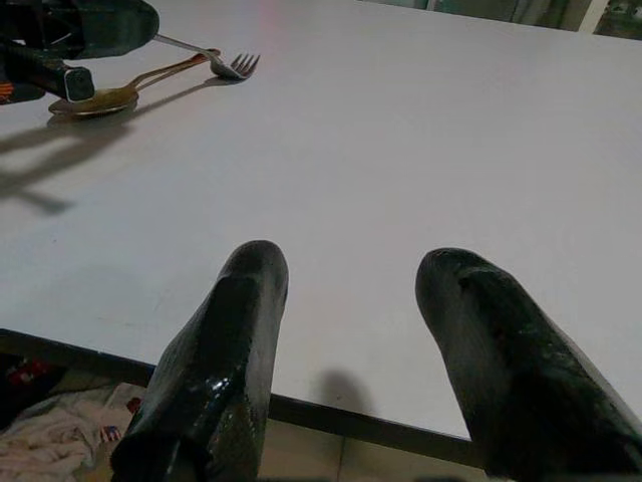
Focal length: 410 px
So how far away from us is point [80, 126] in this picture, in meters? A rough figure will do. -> about 0.25 meters
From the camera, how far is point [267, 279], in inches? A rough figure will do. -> about 3 inches
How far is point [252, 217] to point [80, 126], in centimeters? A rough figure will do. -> about 14 centimeters
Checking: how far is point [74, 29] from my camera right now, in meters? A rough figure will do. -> about 0.18 meters
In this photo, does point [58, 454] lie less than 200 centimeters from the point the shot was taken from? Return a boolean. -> true
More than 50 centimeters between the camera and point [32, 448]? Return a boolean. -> true
